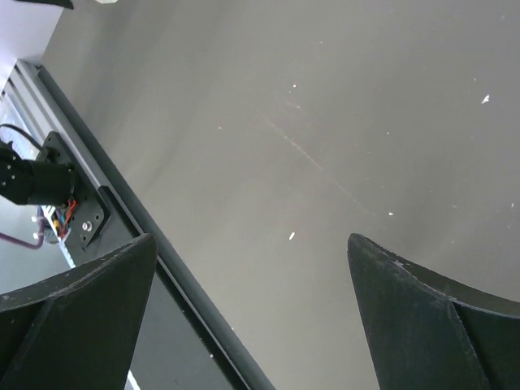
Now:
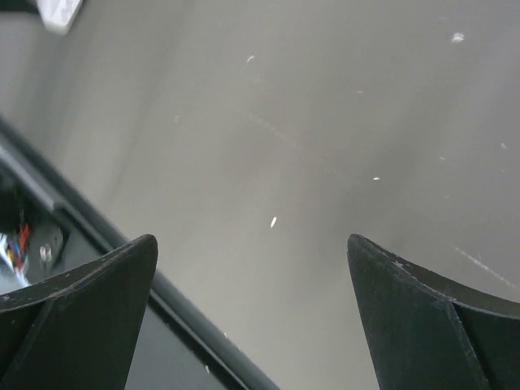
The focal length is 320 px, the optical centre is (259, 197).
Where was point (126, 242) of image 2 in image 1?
[157, 230]
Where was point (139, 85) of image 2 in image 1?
[190, 92]
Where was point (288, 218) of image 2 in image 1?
[305, 236]
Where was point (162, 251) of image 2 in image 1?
[187, 244]
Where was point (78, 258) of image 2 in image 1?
[113, 237]
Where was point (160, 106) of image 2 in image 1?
[206, 114]
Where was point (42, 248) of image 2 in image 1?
[84, 224]
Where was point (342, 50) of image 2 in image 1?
[378, 92]
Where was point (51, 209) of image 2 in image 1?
[97, 190]
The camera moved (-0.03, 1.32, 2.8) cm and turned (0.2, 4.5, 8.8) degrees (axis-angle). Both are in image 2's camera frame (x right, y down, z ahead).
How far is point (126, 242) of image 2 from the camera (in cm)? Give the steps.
Match in image 1: (157, 230)
Lens distortion: small
Corrected for the turn = (157, 230) rotated by (-0.2, -4.5, -8.8) degrees = (135, 250)
Parallax in x = 135 - 126 = 9 px, too small to triangulate
Estimated depth ≈ 34.9 cm
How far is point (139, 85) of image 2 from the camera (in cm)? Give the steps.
Match in image 1: (190, 92)
Lens distortion: small
Corrected for the turn = (190, 92) rotated by (-0.2, -4.5, -8.8) degrees = (148, 105)
Parallax in y = 105 - 85 = 20 px
Pixels from centre = 105 - 197 = -92 px
Depth = (focal length * move down - pixels from centre * move ahead) / parallax = (320 * 1.32 - (-92) * 2.8) / 20 = (422.4 - (-257.6)) / 20 = 680 / 20 = 34.0 cm
